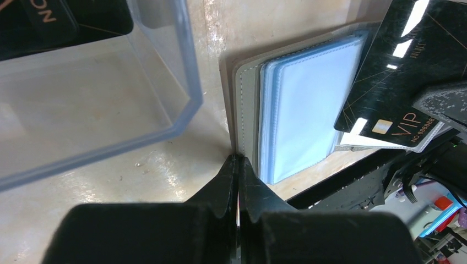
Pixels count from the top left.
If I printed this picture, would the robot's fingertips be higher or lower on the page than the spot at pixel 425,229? higher
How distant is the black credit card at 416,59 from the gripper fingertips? about 11.3 centimeters
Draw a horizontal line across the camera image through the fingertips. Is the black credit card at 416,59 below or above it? above
